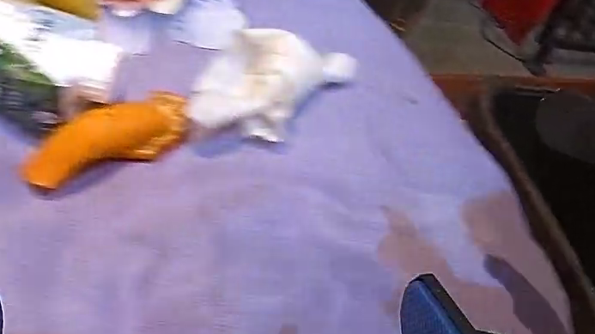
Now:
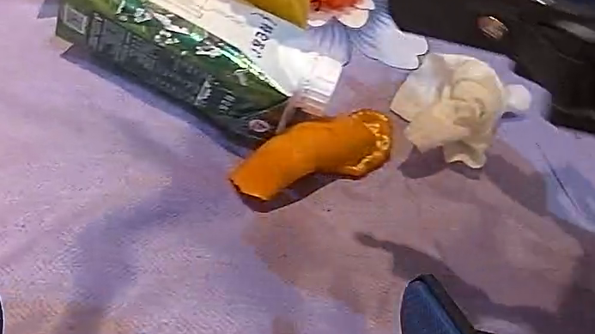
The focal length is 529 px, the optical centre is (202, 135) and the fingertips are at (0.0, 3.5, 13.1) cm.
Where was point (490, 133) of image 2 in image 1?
[296, 104]
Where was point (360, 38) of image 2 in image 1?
[169, 23]
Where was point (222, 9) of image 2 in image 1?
[5, 11]
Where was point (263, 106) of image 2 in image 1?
[45, 98]
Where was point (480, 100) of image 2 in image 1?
[281, 71]
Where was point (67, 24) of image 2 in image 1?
out of view
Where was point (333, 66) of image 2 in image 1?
[113, 53]
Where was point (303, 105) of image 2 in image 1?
[83, 93]
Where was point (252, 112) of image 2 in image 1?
[38, 104]
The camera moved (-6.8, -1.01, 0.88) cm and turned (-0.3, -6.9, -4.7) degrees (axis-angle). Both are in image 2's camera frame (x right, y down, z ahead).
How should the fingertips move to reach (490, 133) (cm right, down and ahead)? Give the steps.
Same point in image 1: (296, 104)
Lens distortion: too large to triangulate
Depth ≈ 23.1 cm
Right of the camera ≈ 14.1 cm
Down from the camera ≈ -0.1 cm
From the fingertips = (right, down, depth) - fingertips = (14.1, -0.1, 23.1) - (0.0, 3.5, 13.1) = (14.1, -3.6, 10.0) cm
Between the fingers? no
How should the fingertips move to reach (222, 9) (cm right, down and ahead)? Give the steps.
Same point in image 1: (5, 11)
Lens distortion: too large to triangulate
Depth ≈ 23.1 cm
Right of the camera = (x - centre x) * depth / focal length = (222 - 202) * 23.1 / 529 = 0.9 cm
Down from the camera = (y - centre y) * depth / focal length = (9 - 135) * 23.1 / 529 = -5.5 cm
From the fingertips = (right, down, depth) - fingertips = (0.9, -5.5, 23.1) - (0.0, 3.5, 13.1) = (0.9, -9.0, 10.0) cm
Between the fingers? no
